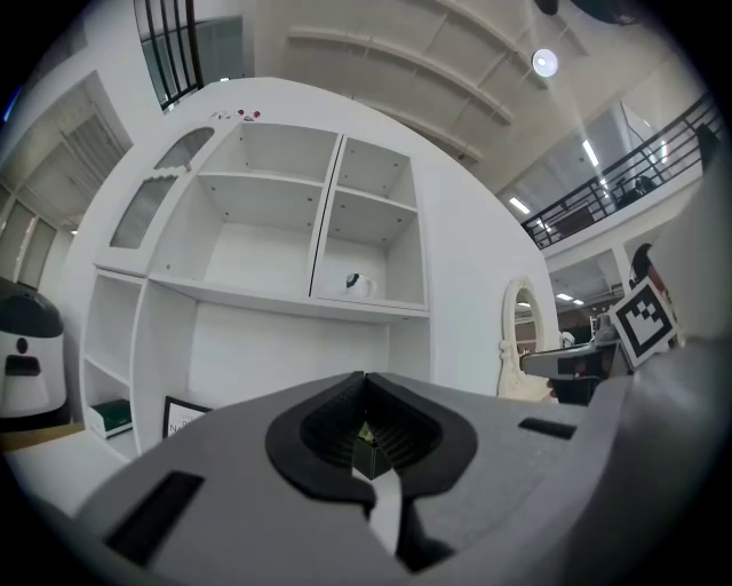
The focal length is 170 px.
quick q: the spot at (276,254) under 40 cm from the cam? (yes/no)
no
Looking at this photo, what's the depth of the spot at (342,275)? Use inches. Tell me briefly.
From where the picture was taken, the spot at (342,275) is about 24.6 in away.
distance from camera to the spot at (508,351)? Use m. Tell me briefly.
The depth of the spot at (508,351) is 0.752 m.
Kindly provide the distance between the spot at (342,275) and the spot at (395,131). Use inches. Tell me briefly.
The distance of the spot at (342,275) from the spot at (395,131) is about 53.5 in.
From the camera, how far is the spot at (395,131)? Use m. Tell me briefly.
From the lens, the spot at (395,131) is about 1.102 m away.
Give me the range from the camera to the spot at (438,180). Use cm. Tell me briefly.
The spot at (438,180) has a depth from the camera of 102.1 cm.
